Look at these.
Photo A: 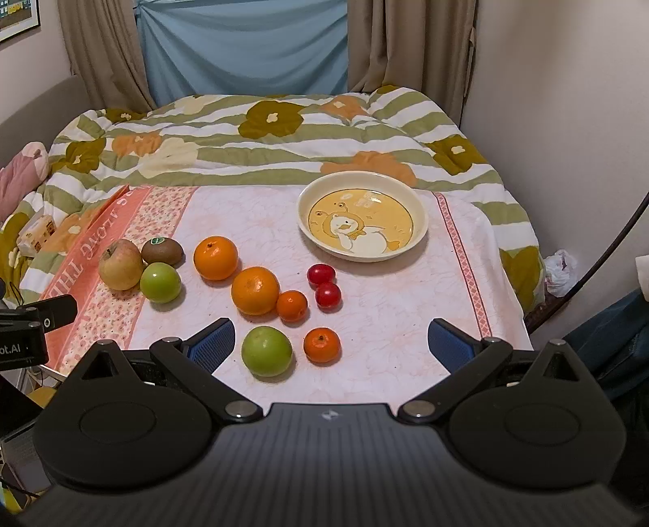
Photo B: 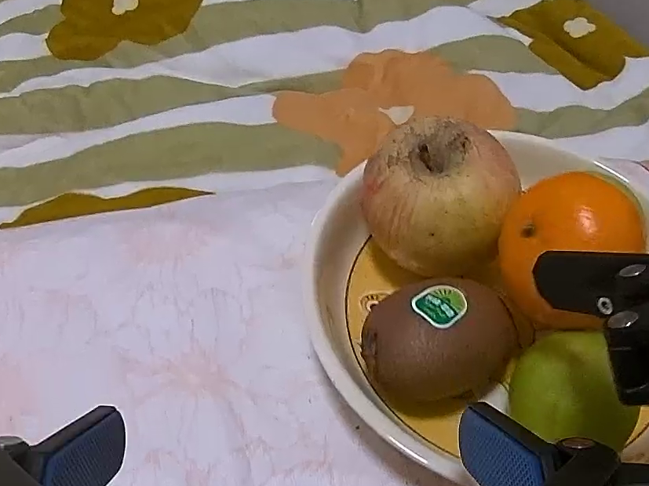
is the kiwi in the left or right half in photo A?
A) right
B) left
B
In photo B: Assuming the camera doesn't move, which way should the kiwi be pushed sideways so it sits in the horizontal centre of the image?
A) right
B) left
B
